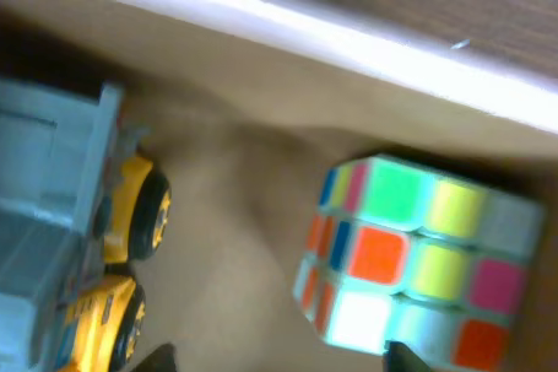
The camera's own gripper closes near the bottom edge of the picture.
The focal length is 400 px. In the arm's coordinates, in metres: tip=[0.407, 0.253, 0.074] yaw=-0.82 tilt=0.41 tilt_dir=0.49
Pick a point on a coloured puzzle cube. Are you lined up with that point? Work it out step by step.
Coloured puzzle cube: at (422, 241)
Spot straight below the gripper: (250, 294)
Offset right in the image: about 0.047 m
Offset up in the image: about 0.029 m
Image right, in the arm's axes = (cos(yaw), sin(yaw)) = (cos(-0.82), sin(-0.82)) = (0.682, -0.731)
Image up, in the arm's axes = (-sin(yaw), cos(yaw)) = (0.731, 0.682)
Move = offset right * image right + offset up * image up = 0.047 * (0.682, -0.731) + 0.029 * (0.731, 0.682) = (0.053, -0.015) m
Target = tip + move = (0.407, 0.253) + (0.053, -0.015) = (0.460, 0.238) m
Distance to move = sqrt(0.053^2 + (-0.015)^2) = 0.055 m
Lined up (within 0.02 m)? 0.055 >= 0.02, so no
